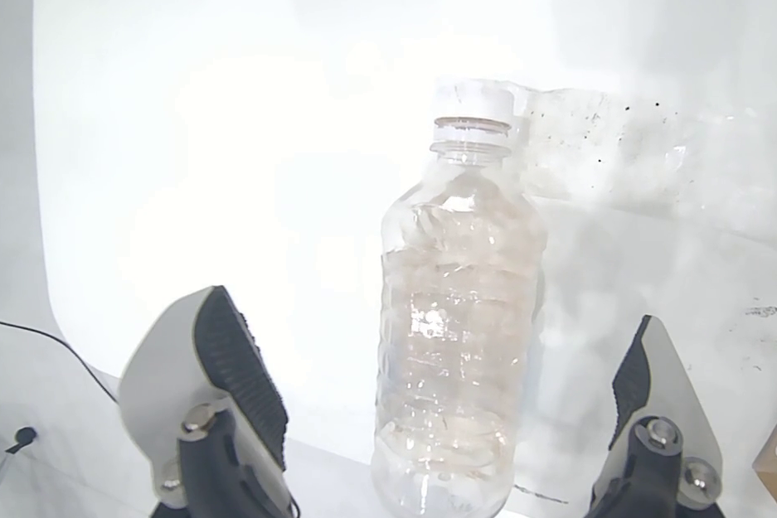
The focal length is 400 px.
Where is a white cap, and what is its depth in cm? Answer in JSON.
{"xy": [481, 100], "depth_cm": 13.7}
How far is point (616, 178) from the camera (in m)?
0.173
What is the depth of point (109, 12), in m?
0.206
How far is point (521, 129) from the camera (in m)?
0.176
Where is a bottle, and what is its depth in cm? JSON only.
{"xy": [466, 237], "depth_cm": 13.3}
